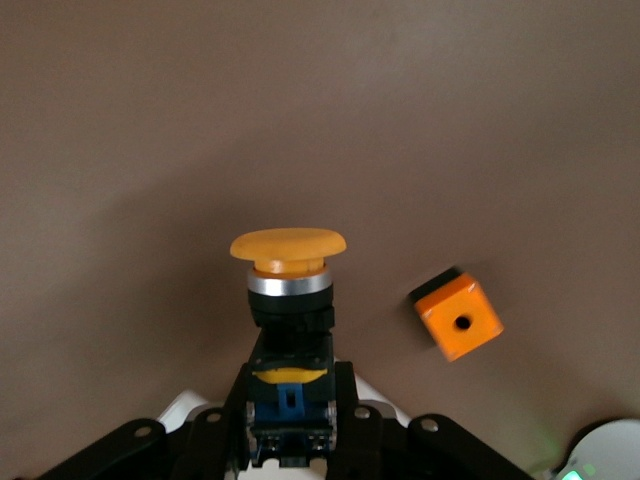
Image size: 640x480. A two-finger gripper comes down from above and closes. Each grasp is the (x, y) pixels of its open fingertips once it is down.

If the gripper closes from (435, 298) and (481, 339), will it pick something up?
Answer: No

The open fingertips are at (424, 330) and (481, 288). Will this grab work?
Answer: Yes

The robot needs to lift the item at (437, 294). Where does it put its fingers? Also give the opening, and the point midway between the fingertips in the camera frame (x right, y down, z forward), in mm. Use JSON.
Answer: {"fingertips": [[423, 329], [485, 293]], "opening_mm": 90, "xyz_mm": [168, 89, 493]}

